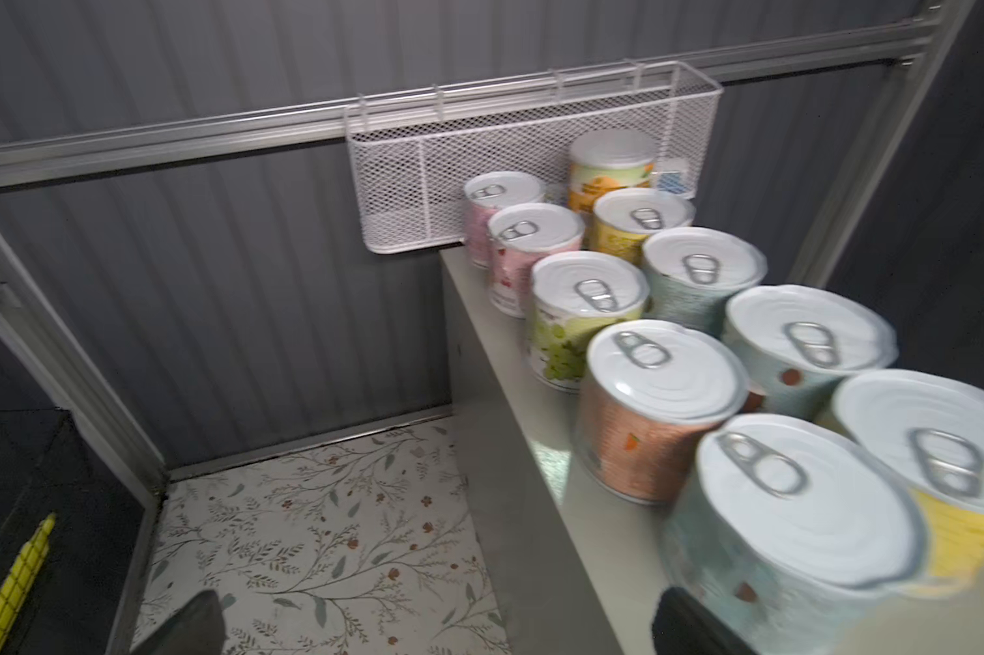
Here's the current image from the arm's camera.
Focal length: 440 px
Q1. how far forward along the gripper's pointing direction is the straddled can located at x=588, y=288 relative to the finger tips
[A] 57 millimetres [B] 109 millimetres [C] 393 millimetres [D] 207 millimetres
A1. [D]

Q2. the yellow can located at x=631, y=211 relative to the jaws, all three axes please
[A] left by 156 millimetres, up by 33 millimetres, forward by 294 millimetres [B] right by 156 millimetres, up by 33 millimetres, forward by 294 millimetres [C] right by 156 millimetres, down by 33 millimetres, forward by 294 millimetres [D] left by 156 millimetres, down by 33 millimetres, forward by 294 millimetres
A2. [B]

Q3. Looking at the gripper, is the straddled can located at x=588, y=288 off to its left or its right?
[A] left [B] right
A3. [B]

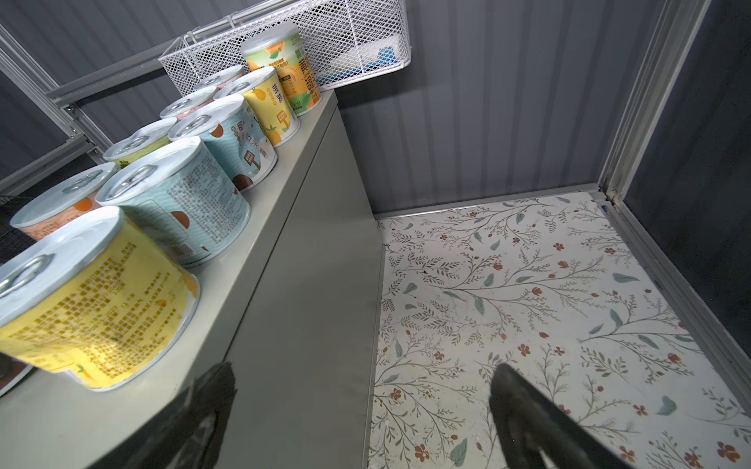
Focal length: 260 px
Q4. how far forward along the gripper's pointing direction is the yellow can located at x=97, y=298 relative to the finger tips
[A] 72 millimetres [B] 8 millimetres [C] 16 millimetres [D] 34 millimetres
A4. [D]

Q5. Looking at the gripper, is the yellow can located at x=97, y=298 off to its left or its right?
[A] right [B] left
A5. [B]

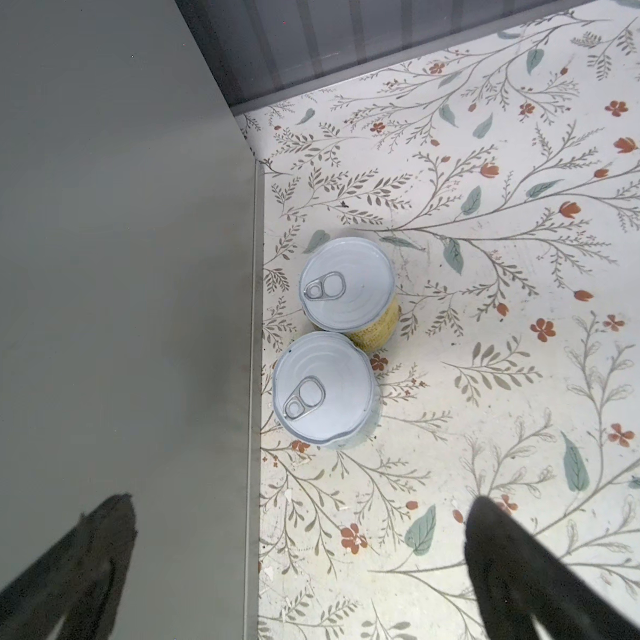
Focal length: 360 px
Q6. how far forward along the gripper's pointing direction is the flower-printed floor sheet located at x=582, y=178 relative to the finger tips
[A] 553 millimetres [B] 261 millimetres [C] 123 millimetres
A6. [B]

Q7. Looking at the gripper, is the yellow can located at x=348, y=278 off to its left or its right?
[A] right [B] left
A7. [A]

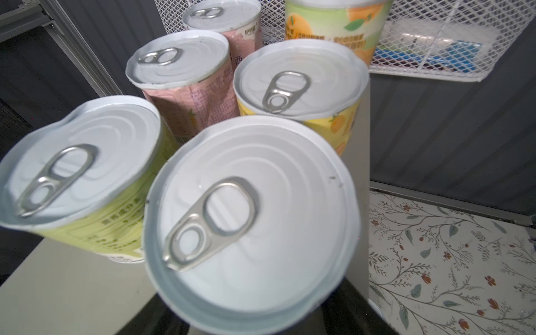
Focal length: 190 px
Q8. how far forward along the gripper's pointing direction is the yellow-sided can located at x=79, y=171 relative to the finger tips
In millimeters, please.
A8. 12 millimetres

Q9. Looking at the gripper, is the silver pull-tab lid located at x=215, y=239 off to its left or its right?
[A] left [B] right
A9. [A]

